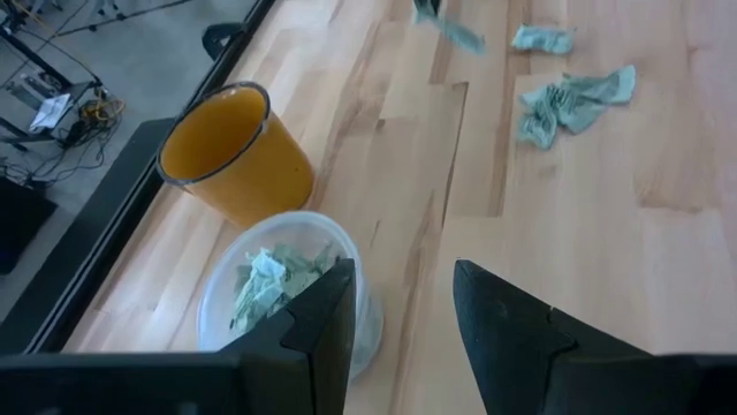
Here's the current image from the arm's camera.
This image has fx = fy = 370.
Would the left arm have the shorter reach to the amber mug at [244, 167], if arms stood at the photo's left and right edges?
yes
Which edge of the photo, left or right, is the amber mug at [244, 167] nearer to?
left
